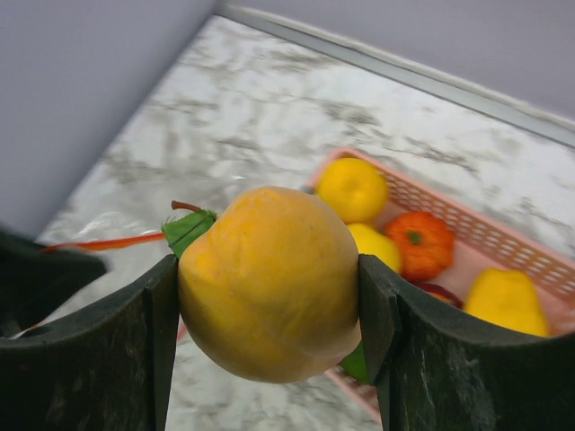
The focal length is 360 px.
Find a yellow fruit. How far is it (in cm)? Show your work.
Position in the image: (352, 186)
Endpoints: (330, 164), (379, 213)
Apparent size = √((379 − 330)² + (213 − 164)²) = 69 px
Real size ≈ 8.0 cm
Depth = focal length × real size / apparent size = 360 × 8.0 / 69 = 41.7 cm
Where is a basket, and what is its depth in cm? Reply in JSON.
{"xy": [486, 244], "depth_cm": 39.3}
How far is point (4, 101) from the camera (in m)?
0.549
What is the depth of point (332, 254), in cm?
12.4
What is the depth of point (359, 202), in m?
0.375
